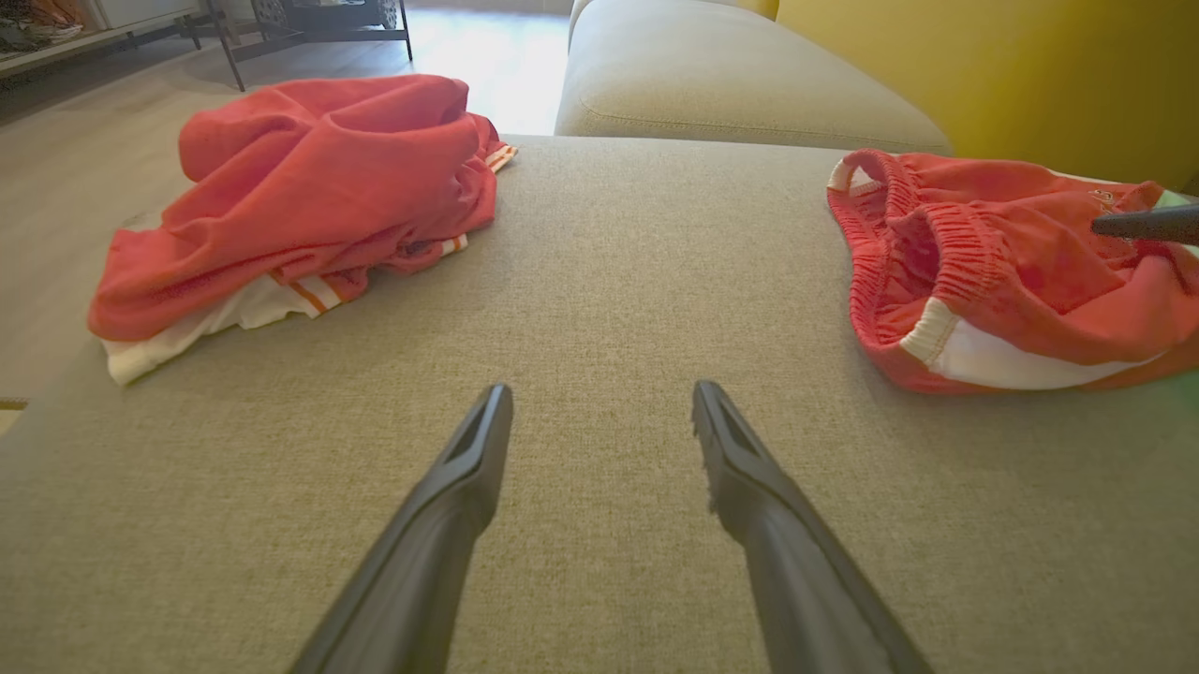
the garment at (343, 167) overall length ... 24.1 cm
width (the garment at (343, 167)) ... 10.3 cm
spatial distance the grey sofa seat at (206, 485) to the garment at (343, 167) ... 13.0 cm
